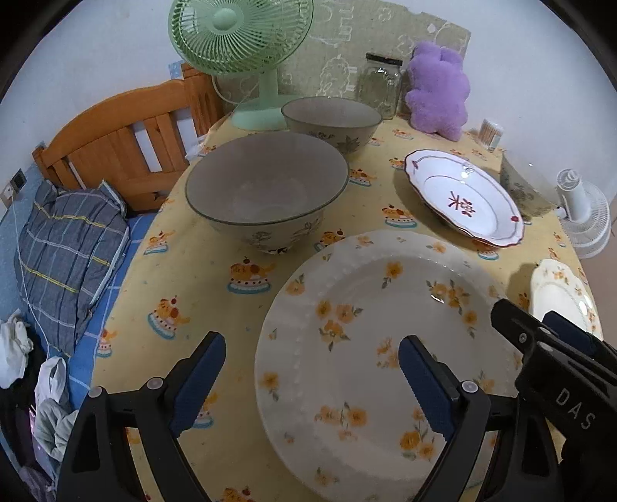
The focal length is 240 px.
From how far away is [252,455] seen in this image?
0.121 meters

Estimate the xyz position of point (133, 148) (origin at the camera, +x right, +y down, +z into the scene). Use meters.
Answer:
(-0.540, -0.369, 0.497)

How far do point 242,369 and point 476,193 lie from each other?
0.359 metres

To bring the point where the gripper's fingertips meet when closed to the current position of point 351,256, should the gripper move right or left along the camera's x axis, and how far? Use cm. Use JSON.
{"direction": "right", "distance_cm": 2.9}

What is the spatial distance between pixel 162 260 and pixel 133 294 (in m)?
0.045

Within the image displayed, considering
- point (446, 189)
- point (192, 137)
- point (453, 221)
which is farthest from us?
point (192, 137)

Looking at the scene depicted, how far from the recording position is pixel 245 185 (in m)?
0.205

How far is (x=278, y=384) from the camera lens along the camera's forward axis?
123 millimetres

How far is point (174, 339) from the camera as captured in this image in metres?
0.162

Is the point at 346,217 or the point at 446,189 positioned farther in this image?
the point at 446,189

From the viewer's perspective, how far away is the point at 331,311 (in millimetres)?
161

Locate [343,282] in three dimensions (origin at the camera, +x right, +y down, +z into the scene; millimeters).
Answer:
(23, 9, 166)

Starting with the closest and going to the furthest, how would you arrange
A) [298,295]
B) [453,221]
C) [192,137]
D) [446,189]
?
[298,295], [453,221], [446,189], [192,137]

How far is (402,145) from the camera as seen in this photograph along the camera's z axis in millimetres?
335

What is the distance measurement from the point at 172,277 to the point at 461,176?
38.6 cm

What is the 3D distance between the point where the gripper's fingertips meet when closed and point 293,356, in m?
0.020

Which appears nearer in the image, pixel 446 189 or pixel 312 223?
pixel 312 223

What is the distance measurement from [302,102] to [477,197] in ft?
0.920

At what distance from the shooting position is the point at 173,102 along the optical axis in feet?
1.292

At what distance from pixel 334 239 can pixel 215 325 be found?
0.129 metres

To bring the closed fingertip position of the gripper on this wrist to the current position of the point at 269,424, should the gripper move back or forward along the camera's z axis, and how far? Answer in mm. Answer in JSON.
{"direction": "back", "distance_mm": 21}

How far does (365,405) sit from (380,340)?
0.160 ft

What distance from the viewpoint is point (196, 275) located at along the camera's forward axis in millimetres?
194

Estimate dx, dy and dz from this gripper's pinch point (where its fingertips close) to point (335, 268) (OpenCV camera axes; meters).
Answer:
(0.017, -0.035, 0.035)

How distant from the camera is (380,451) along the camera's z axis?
0.374 ft

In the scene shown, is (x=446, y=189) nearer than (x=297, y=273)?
No

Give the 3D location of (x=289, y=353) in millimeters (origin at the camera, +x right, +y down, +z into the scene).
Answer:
(-13, 50, 134)
